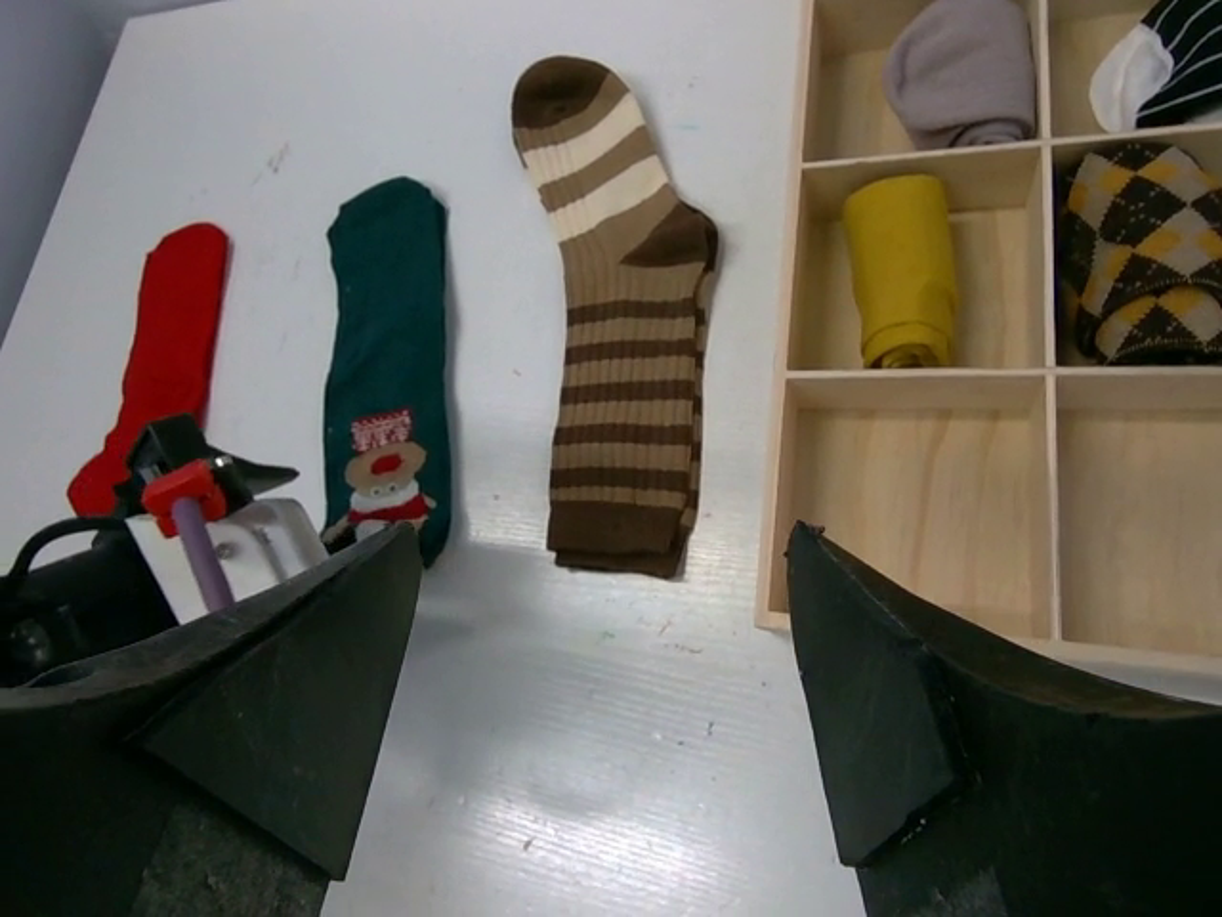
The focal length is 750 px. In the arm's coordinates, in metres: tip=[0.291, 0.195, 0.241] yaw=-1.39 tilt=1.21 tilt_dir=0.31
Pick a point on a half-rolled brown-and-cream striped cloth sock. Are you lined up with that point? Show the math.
Half-rolled brown-and-cream striped cloth sock: pixel (638, 249)
Spot straight below the gripper: (771, 627)
Offset right in the image ~ -0.069 m
Offset up in the image ~ 0.216 m
Image right, in the arm's axes = (cos(yaw), sin(yaw)) = (cos(-1.39), sin(-1.39)) = (0.180, -0.984)
Image up, in the arm's axes = (-sin(yaw), cos(yaw)) = (0.984, 0.180)
Move = offset right * image right + offset up * image up = -0.069 * (0.180, -0.984) + 0.216 * (0.984, 0.180) = (0.200, 0.107) m
New position = tip + move = (0.291, 0.195) + (0.200, 0.107) = (0.491, 0.302) m
Distance to move = sqrt(0.200**2 + 0.107**2) = 0.227 m
Lined up (within 0.02 m)? 0.227 >= 0.02, so no
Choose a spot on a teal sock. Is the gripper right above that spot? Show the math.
Teal sock: pixel (384, 409)
Spot straight below the gripper: (771, 627)
Offset right in the image ~ -0.229 m
Offset up in the image ~ 0.137 m
Image right, in the arm's axes = (cos(yaw), sin(yaw)) = (cos(-1.39), sin(-1.39)) = (0.180, -0.984)
Image up, in the arm's axes = (-sin(yaw), cos(yaw)) = (0.984, 0.180)
Move = offset right * image right + offset up * image up = -0.229 * (0.180, -0.984) + 0.137 * (0.984, 0.180) = (0.094, 0.250) m
New position = tip + move = (0.291, 0.195) + (0.094, 0.250) = (0.385, 0.445) m
Distance to move = sqrt(0.094**2 + 0.250**2) = 0.267 m
Lined up (within 0.02 m)? 0.267 >= 0.02, so no
